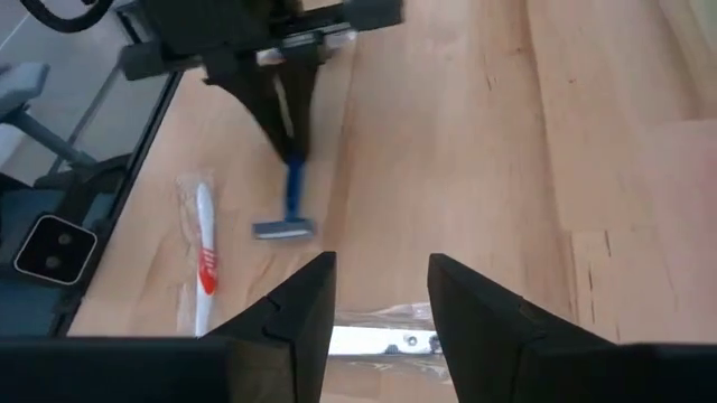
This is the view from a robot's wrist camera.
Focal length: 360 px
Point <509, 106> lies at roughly 0.238 m from the camera.
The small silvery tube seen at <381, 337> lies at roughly 0.186 m from the camera.
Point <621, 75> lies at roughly 0.223 m from the camera.
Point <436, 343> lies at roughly 0.179 m from the camera.
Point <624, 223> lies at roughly 0.184 m from the camera.
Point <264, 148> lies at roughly 0.290 m from the camera.
